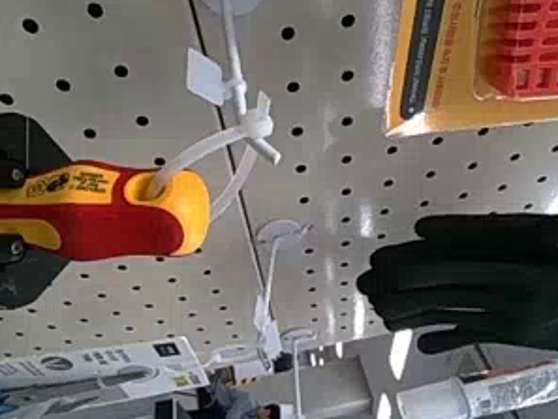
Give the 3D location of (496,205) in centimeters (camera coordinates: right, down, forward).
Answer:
(16.6, -0.3, 32.4)

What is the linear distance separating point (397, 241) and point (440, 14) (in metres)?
0.240

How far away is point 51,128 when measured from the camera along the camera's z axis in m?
0.205

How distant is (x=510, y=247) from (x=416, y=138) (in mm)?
82

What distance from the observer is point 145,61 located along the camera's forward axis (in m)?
0.190

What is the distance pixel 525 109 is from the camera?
138mm

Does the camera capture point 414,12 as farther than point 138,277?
No

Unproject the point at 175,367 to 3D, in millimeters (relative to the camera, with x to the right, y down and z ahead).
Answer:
(-62, 95, 239)

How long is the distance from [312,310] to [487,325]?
0.565 ft

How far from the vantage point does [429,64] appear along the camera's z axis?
0.413 feet

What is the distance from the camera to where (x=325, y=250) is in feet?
1.079

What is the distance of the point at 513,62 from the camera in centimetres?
12.0

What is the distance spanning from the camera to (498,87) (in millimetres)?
128

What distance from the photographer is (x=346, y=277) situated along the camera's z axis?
1.195 feet

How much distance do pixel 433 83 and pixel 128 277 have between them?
0.257 meters

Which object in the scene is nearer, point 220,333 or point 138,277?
point 138,277

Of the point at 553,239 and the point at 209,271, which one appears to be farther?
the point at 209,271
